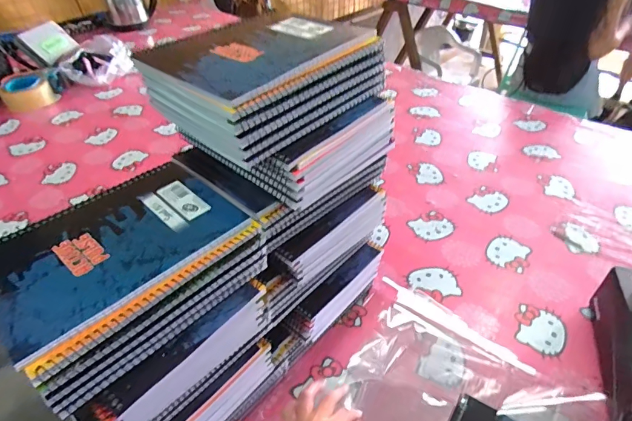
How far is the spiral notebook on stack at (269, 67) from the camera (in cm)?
40.5
